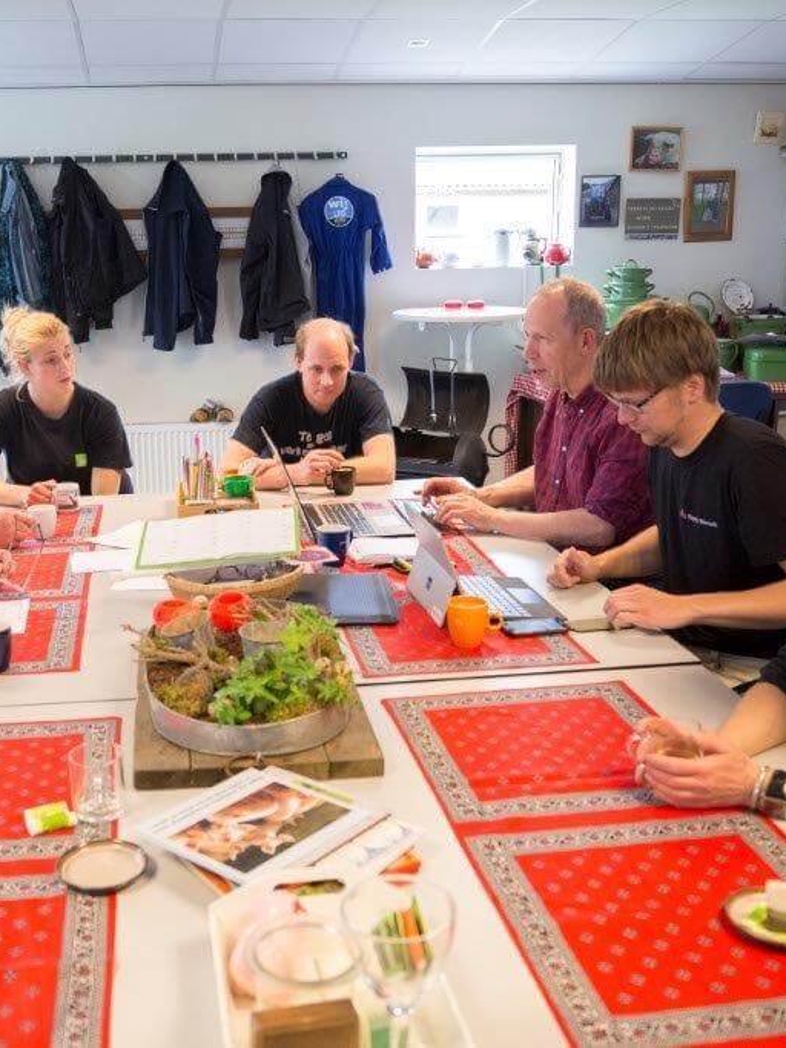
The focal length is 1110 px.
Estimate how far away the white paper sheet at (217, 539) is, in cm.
212.9
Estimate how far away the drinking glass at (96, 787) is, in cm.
148.5
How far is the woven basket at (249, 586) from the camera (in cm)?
218.8
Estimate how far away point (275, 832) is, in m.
1.403
